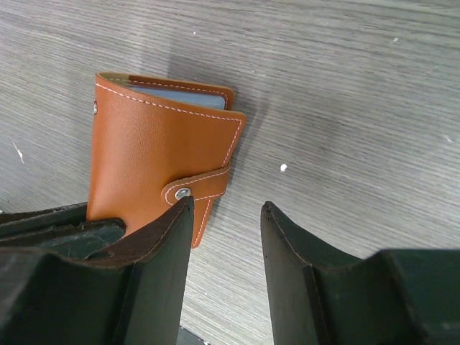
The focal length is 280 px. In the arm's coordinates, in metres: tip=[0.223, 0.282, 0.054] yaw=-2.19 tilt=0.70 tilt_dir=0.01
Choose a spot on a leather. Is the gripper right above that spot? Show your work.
Leather: pixel (157, 145)
Going straight down, the gripper lands at: (253, 183)
Offset right in the image ≈ -0.032 m
Offset up in the image ≈ 0.033 m
Image right, in the arm's axes = (cos(yaw), sin(yaw)) = (cos(-2.19), sin(-2.19)) = (-0.580, -0.814)
Image up, in the arm's axes = (-sin(yaw), cos(yaw)) = (0.814, -0.580)
Move = offset right * image right + offset up * image up = -0.032 * (-0.580, -0.814) + 0.033 * (0.814, -0.580) = (0.045, 0.007) m
Target = tip + move = (0.223, 0.282) + (0.045, 0.007) = (0.268, 0.289) m
Distance to move = sqrt(0.045^2 + 0.007^2) = 0.046 m
Lined up (within 0.02 m)? 0.046 >= 0.02, so no
